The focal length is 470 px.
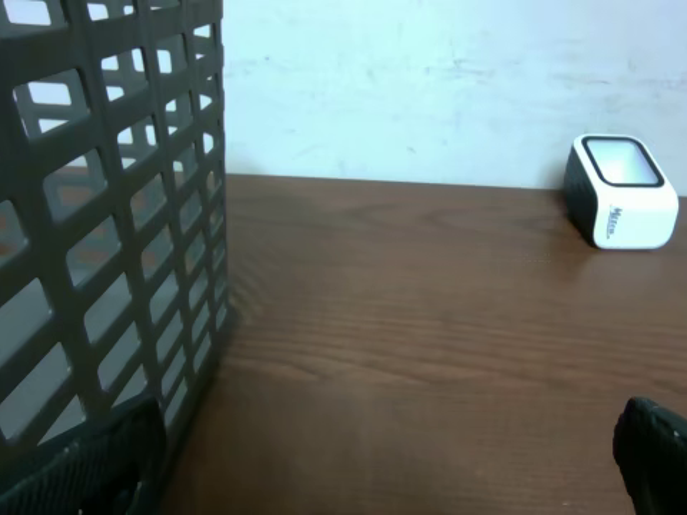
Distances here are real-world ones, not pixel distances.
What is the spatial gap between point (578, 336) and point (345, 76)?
38.6 cm

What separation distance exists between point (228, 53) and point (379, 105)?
7.26 inches

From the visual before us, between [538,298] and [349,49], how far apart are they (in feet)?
1.144

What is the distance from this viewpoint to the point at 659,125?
546 millimetres

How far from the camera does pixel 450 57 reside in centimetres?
52.8

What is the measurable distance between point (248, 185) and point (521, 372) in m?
0.402

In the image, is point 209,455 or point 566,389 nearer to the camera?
point 209,455

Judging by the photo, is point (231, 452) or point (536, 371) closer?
point (231, 452)

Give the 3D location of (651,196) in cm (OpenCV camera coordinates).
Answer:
(30.6, -6.1, 43.2)

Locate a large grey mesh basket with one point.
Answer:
(69,215)

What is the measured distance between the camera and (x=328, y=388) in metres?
0.307

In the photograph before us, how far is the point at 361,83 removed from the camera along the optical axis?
0.552 meters

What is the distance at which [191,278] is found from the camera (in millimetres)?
257

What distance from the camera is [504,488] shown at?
24.6 centimetres

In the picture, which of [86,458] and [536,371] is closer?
[86,458]

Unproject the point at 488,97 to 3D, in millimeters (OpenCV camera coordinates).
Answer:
(176, -193, 547)

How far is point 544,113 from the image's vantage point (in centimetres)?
55.1

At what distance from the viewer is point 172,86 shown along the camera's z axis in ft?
0.683
